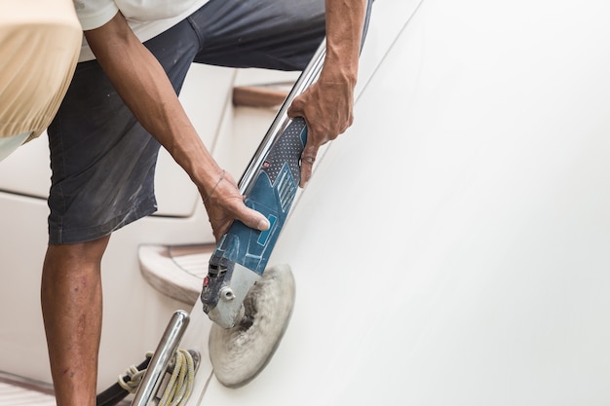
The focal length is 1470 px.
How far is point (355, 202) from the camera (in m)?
2.144
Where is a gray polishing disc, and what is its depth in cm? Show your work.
Pixel: (253, 329)
Edges: (221, 383), (289, 268)
Size in the image = sqrt((289 - 221)**2 + (383 - 268)**2) = 134 px
Physical size ~ 19.2 cm
Depth = focal length * physical size / size in the image = 1470 * 19.2 / 134 = 210.6 cm
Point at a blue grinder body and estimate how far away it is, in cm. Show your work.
Pixel: (247, 240)
Edges: (214, 320), (302, 120)
Size in the image = sqrt((302 - 214)**2 + (320 - 120)**2) = 219 px
Physical size ~ 31.6 cm
Depth = focal length * physical size / size in the image = 1470 * 31.6 / 219 = 212.1 cm
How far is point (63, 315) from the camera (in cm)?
246.8
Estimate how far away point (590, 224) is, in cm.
202.3
